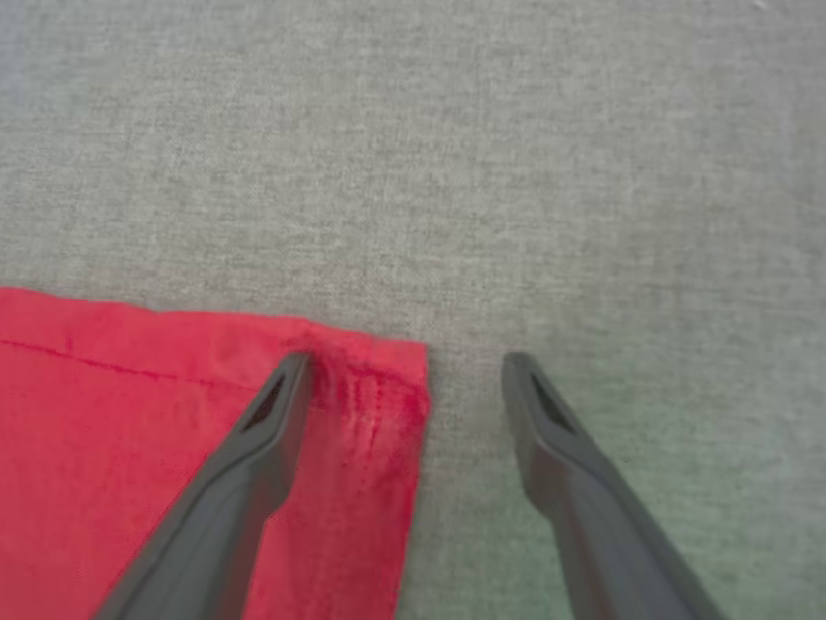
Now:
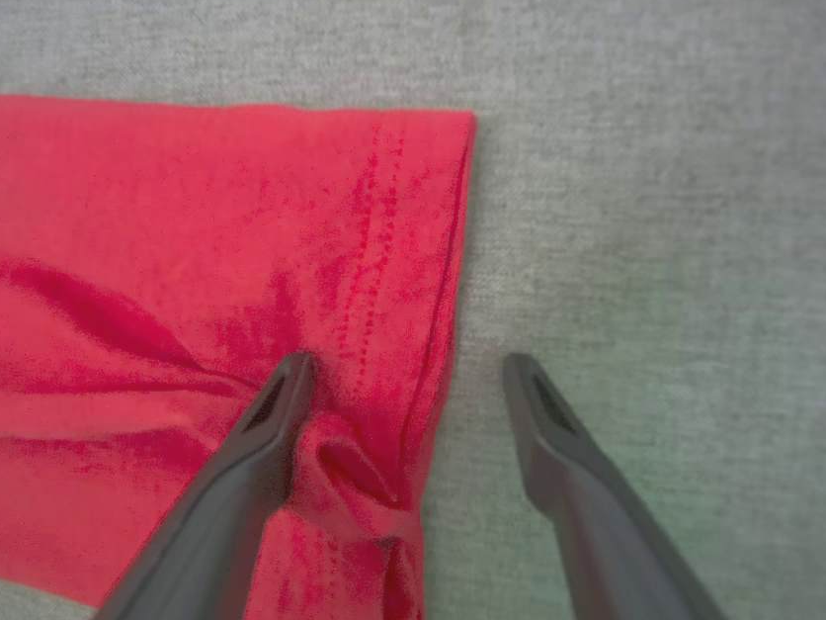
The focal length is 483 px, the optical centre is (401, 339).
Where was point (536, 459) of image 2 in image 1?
on the gripper
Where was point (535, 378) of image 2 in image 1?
on the gripper
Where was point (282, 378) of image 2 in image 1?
on the gripper
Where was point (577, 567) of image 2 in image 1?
on the gripper
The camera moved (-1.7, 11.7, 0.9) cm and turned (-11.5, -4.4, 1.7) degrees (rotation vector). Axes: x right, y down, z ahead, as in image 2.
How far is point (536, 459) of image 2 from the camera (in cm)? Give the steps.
Same point in image 1: it moves with the camera, so can't triangulate
Depth ≈ 8.2 cm
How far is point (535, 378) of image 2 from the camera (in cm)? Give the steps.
Same point in image 1: it moves with the camera, so can't triangulate
Depth ≈ 9.4 cm
